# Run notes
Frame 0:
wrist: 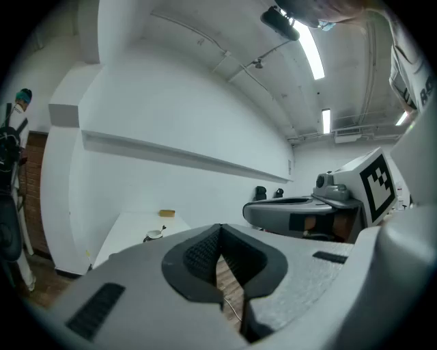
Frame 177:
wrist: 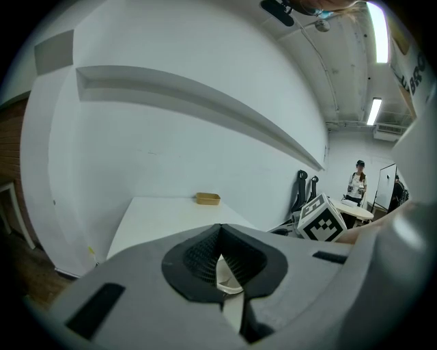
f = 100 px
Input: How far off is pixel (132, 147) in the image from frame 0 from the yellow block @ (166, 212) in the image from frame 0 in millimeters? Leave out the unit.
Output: 816
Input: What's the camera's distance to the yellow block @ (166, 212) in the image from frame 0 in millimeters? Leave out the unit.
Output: 1013
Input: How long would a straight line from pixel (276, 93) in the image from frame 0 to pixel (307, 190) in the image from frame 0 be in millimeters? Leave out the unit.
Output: 3741
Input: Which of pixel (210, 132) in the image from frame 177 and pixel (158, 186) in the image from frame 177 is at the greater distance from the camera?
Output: pixel (210, 132) in the image from frame 177
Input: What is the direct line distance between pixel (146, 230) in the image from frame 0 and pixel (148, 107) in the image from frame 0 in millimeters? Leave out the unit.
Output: 1205
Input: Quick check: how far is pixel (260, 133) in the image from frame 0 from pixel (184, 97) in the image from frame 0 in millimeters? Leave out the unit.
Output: 1795
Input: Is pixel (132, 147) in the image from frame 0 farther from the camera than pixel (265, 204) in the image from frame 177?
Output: No
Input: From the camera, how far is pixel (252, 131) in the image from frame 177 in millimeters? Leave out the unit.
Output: 945
